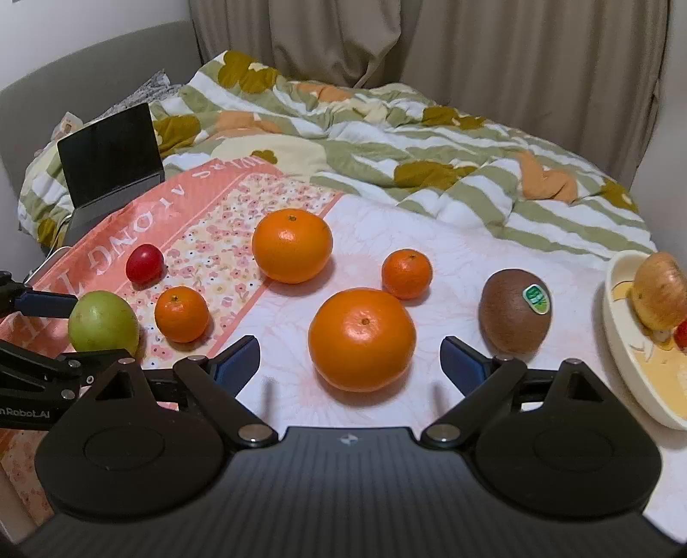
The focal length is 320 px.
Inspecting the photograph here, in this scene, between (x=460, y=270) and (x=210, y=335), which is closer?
(x=210, y=335)

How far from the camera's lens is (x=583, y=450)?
41 millimetres

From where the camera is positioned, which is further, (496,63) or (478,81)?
(478,81)

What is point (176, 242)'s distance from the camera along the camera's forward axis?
260 millimetres

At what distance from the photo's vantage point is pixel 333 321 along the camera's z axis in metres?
0.162

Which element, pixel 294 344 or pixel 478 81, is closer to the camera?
pixel 294 344

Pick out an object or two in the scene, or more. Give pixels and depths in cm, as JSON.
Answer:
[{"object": "large orange", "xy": [362, 338], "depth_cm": 15.4}]

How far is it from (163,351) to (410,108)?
1.049m

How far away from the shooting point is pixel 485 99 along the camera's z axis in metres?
1.123

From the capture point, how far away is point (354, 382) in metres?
0.157

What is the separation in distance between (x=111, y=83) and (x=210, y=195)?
1175 mm

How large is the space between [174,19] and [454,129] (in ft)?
4.628

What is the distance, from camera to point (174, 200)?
0.953ft

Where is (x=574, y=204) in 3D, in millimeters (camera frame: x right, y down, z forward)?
(604, -160, 688)

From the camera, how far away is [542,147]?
0.947 metres

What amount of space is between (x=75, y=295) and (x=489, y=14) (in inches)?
56.04

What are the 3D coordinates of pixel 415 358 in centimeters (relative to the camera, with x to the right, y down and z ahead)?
(4.3, 5.9, 19.4)

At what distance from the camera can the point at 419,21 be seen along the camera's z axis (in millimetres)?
962
